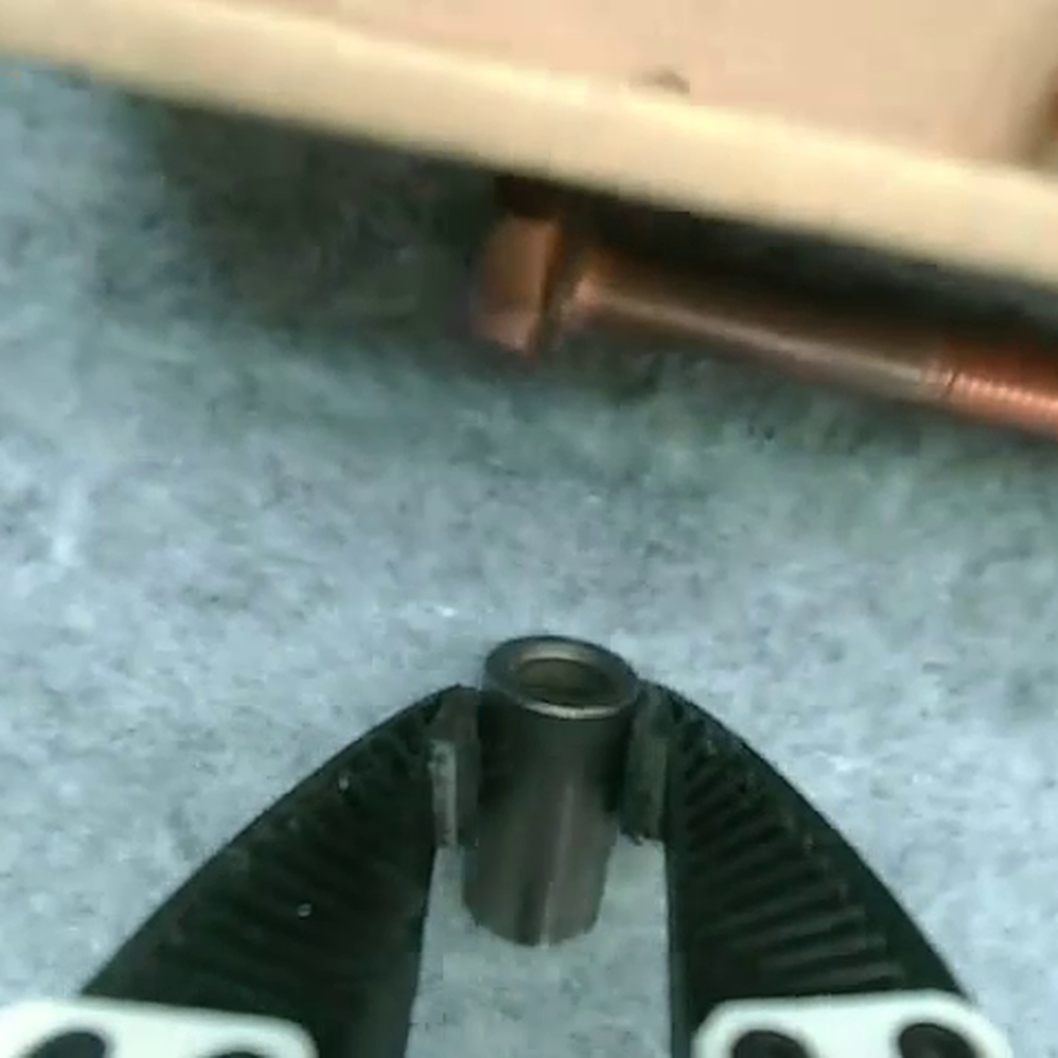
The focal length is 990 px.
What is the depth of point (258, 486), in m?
0.112
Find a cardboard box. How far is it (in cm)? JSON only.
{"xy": [569, 137], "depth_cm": 5.0}
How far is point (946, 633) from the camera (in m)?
0.119
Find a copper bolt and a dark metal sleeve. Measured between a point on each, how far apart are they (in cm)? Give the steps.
Copper bolt: pixel (814, 349), depth ≈ 9.7 cm
Dark metal sleeve: pixel (545, 779), depth ≈ 11.0 cm
Difference across the image ≈ 5.2 cm
Depth difference = 11.0 − 9.7 = 1.3 cm
Distance = √(difference across the image² + depth difference²) = √(5.2² + 1.3²) = 5.4 cm
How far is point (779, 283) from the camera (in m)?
0.097
